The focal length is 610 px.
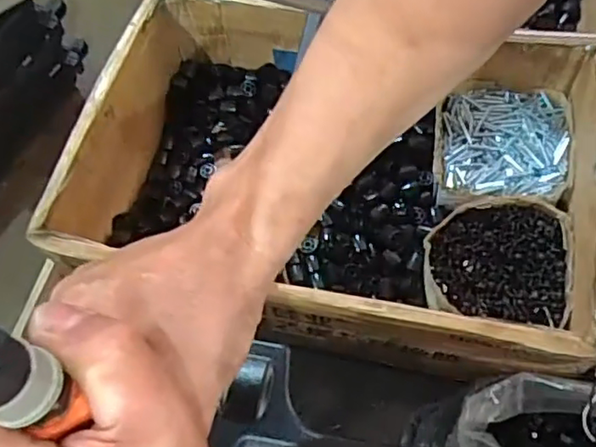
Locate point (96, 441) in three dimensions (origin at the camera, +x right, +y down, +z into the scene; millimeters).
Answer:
(-70, 75, 223)

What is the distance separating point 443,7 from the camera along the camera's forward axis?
278 mm

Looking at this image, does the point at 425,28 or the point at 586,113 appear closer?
the point at 425,28

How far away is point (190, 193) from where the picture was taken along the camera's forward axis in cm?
75.7

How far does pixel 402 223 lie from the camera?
0.70 metres

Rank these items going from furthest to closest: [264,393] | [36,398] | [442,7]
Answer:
1. [264,393]
2. [442,7]
3. [36,398]

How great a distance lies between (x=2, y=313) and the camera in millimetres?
1519

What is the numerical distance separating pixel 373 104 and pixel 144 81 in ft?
1.65

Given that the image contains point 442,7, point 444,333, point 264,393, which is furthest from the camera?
point 444,333

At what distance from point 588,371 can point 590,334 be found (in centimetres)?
6.1

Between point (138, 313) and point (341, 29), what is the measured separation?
161 mm

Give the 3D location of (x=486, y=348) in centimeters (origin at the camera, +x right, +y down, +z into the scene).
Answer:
(16.0, 10.5, 51.8)

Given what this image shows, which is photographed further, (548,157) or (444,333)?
(548,157)

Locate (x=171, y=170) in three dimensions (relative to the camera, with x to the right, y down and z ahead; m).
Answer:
(-0.161, -0.069, 0.792)

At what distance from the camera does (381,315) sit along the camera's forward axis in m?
0.52

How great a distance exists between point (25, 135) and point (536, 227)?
51.54 inches

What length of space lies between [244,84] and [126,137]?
6.93 inches

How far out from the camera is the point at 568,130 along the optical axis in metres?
0.67

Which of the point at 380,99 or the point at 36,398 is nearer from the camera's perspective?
the point at 36,398

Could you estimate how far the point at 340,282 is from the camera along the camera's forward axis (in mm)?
688

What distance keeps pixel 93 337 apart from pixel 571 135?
0.59 m

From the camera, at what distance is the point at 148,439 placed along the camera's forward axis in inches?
9.08

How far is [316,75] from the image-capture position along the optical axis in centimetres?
29.0
